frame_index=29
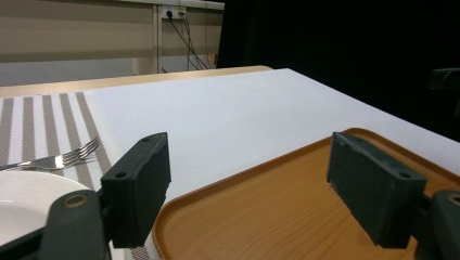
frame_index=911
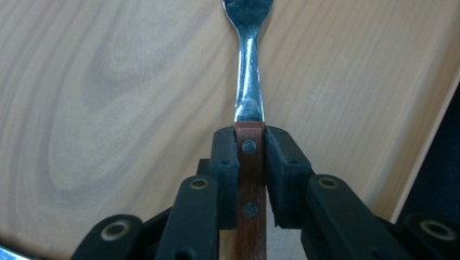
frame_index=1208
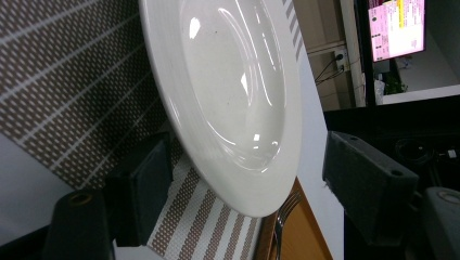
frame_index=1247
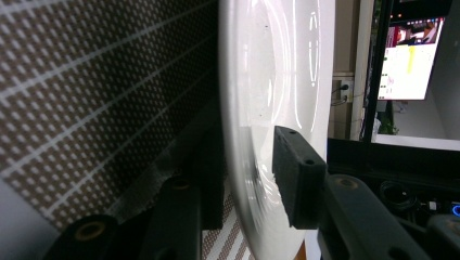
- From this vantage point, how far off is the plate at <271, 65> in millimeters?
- approx. 160 millimetres
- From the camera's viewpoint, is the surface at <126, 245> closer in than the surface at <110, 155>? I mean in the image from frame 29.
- yes
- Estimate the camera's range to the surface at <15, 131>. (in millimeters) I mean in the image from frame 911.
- approx. 103 millimetres
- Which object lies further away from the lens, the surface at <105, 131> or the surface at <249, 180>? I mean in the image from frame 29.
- the surface at <105, 131>
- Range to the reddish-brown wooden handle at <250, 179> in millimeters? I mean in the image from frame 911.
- approx. 90 millimetres
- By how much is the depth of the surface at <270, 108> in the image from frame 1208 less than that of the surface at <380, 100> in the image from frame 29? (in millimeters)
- 633 millimetres
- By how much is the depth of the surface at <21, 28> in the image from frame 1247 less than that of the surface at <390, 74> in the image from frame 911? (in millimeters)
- 75 millimetres
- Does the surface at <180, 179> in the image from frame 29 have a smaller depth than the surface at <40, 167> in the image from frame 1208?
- no
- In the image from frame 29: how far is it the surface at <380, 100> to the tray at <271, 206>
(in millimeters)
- approx. 824 millimetres
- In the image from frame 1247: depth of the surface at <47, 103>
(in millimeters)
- approx. 51 millimetres
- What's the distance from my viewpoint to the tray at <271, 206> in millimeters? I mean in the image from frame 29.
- approx. 246 millimetres
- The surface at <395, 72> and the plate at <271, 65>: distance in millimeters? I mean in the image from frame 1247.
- approx. 2047 millimetres
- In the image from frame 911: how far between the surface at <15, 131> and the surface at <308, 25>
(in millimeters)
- approx. 144 millimetres
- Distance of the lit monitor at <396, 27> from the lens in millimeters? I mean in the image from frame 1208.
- approx. 1725 millimetres
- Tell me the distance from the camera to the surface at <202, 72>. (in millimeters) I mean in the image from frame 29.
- approx. 663 millimetres
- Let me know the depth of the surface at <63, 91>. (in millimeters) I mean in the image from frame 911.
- approx. 105 millimetres
